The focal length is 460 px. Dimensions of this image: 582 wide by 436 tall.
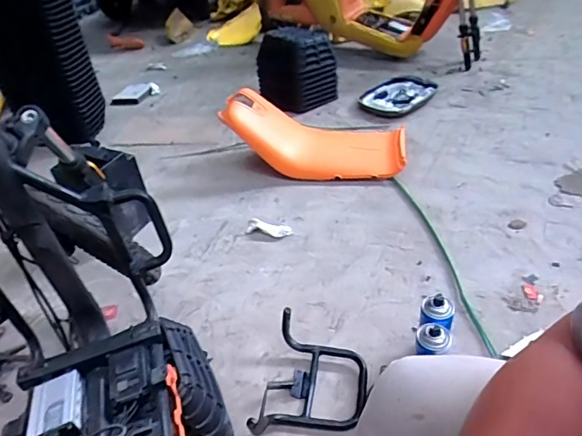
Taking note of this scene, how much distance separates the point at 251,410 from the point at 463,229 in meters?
0.74

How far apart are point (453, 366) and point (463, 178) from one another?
110.0 centimetres

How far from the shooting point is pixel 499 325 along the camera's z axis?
104.6 centimetres

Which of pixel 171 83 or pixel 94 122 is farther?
pixel 171 83

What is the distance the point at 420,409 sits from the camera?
372 mm

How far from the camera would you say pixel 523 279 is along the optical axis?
1.13 metres

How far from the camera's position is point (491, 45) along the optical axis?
1.98 metres

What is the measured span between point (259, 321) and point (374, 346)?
0.28 meters

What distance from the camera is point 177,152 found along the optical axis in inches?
64.61

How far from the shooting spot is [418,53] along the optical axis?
1.86 metres

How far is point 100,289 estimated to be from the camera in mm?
1240

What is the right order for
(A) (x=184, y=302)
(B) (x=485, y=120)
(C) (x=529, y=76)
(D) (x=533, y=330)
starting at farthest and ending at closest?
(C) (x=529, y=76)
(B) (x=485, y=120)
(A) (x=184, y=302)
(D) (x=533, y=330)

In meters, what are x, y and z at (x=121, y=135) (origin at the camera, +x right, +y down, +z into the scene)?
(-0.679, -0.331, 1.830)

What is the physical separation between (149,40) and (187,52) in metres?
0.28

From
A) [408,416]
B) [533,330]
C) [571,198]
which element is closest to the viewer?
[408,416]

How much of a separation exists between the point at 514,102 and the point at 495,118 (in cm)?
14.4

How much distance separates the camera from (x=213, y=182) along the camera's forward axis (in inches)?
60.99

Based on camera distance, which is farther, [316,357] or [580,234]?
[580,234]

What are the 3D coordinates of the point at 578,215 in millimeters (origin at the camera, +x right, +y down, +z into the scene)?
(798, -8, 1265)

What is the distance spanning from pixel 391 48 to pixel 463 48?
302mm

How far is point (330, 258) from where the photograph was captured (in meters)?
1.26

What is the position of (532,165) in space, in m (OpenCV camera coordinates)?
(0.755, -0.163, 1.423)

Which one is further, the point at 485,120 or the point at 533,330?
the point at 485,120
